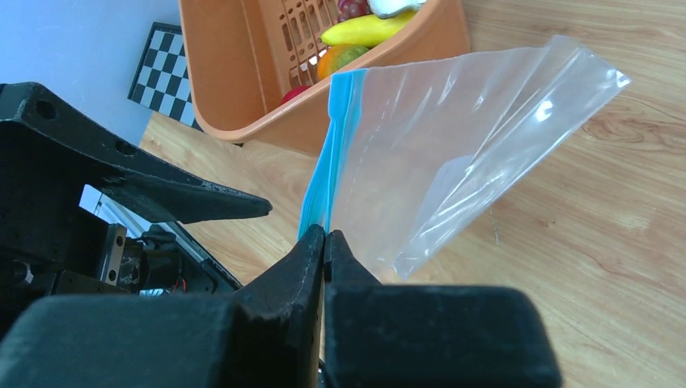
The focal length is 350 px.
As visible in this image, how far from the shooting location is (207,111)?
348mm

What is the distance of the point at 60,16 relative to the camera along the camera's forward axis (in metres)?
0.567

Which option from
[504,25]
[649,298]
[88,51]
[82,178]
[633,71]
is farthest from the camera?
[88,51]

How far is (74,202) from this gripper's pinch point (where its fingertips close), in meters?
0.119

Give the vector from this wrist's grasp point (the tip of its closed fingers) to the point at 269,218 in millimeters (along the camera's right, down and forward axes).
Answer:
(-93, 20, 344)

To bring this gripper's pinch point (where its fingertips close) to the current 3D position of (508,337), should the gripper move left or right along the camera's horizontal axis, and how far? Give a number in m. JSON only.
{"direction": "right", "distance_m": 0.021}

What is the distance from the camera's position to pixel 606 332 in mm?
289

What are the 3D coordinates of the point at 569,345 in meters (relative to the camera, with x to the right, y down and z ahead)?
(0.202, 0.134, 0.300)

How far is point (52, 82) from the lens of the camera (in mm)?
596

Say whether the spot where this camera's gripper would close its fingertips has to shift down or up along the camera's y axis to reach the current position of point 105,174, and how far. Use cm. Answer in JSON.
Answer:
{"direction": "up", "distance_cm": 2.6}

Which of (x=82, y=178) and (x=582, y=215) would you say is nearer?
(x=82, y=178)

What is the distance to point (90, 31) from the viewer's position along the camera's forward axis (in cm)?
60.3

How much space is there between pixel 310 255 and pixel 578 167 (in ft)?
1.023

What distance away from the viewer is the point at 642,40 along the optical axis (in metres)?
0.308

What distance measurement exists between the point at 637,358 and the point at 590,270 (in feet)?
0.239

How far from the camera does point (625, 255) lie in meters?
0.291

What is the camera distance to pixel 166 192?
0.175m

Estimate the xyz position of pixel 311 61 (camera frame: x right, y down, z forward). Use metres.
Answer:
(-0.038, -0.178, 0.473)

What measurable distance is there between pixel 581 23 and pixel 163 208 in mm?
401

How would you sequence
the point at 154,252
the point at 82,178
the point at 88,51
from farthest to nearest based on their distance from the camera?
1. the point at 88,51
2. the point at 154,252
3. the point at 82,178

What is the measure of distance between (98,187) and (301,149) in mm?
231

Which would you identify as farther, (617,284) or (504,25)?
(504,25)

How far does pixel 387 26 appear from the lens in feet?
1.216

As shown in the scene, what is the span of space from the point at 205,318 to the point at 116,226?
0.661 feet

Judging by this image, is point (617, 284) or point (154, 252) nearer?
point (617, 284)

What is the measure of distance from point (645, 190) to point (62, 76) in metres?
0.834

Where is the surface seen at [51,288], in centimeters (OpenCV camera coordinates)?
(-12.4, 4.2, 14.8)
